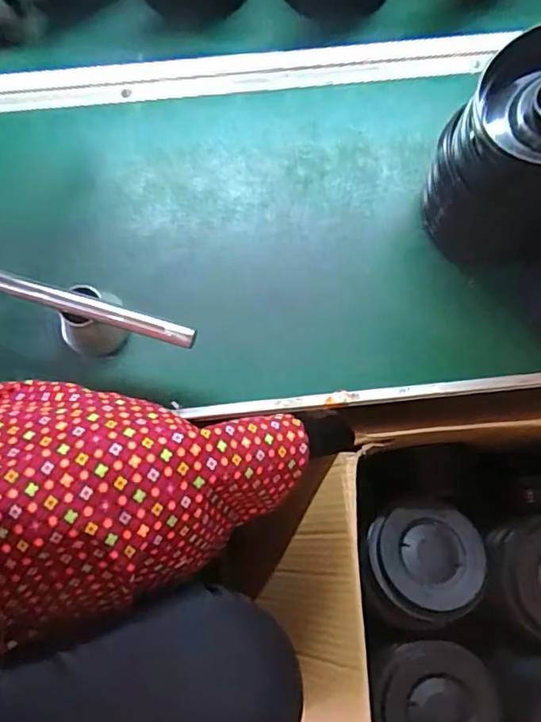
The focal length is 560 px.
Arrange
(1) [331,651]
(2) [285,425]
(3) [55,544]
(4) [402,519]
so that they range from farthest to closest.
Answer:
(4) [402,519], (1) [331,651], (2) [285,425], (3) [55,544]

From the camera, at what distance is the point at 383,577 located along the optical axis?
552 mm

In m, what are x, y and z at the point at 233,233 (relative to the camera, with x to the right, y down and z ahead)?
(-0.037, -0.121, 0.550)

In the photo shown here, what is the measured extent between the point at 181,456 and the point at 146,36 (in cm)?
46.7

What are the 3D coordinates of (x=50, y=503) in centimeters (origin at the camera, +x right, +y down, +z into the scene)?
(-14.0, 9.1, 34.9)

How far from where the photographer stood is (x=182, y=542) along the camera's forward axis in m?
0.395

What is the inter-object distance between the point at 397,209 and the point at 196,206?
19.7cm

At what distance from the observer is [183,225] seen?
21.63 inches

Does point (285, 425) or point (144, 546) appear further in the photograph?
point (285, 425)

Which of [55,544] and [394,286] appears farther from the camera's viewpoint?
[394,286]

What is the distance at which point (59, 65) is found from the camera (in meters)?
0.582

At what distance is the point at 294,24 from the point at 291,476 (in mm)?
500

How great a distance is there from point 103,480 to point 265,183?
0.336 m

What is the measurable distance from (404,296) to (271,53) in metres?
0.289

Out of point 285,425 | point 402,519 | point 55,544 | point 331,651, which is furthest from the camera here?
point 402,519

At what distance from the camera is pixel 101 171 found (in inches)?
21.97

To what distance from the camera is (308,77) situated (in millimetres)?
598

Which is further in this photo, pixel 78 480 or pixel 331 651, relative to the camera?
pixel 331 651

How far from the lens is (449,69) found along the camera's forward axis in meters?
0.603

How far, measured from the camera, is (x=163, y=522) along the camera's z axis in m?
0.371

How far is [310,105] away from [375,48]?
93mm

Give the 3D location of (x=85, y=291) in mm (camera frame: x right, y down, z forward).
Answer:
(-156, -56, 470)

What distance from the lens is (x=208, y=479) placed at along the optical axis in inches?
15.38
